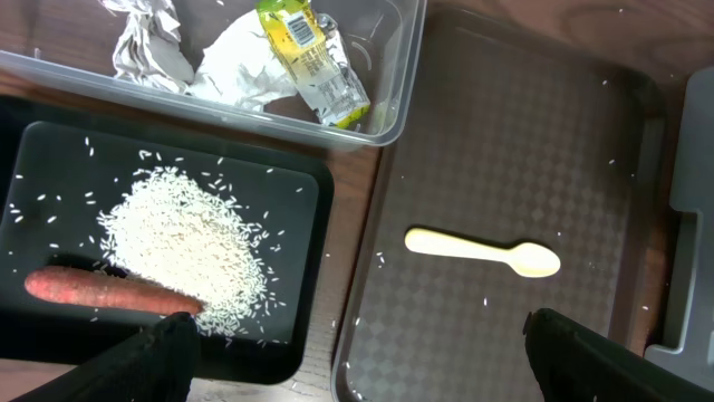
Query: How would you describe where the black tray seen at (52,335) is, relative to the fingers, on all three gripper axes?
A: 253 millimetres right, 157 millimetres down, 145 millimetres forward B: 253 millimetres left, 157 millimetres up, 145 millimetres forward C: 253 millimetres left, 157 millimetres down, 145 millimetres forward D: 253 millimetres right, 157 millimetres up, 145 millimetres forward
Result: C
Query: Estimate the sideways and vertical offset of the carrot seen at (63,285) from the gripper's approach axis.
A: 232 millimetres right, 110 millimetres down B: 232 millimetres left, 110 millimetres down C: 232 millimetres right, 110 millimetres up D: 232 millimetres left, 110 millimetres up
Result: B
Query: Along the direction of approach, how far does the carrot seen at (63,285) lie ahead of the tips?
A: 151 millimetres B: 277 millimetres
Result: A
